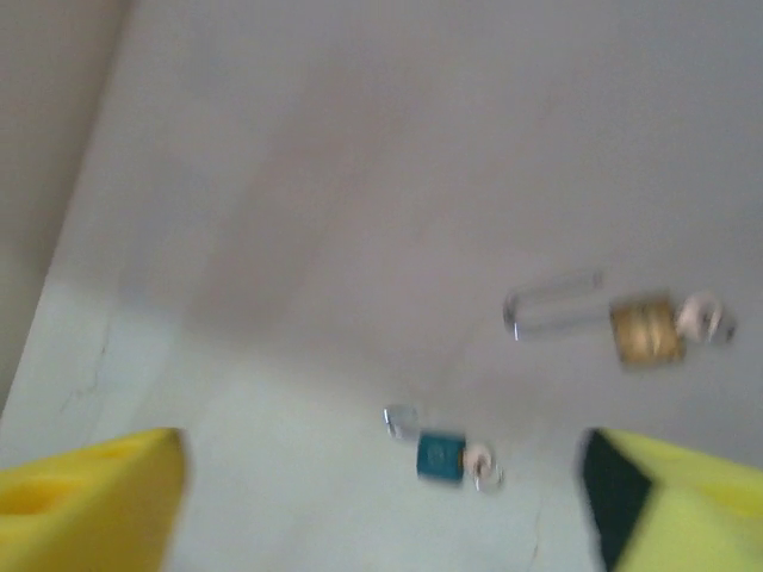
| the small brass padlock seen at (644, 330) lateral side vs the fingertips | Right. |
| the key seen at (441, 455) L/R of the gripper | Right. |
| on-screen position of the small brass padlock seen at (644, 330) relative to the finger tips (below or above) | Above. |
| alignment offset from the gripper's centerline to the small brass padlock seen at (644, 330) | 12.0 cm right, then 4.2 cm down. |
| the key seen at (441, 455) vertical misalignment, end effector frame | 12.8 cm down. |
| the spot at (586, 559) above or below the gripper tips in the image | Below. |
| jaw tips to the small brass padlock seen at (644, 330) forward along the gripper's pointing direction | 11.4 cm. |
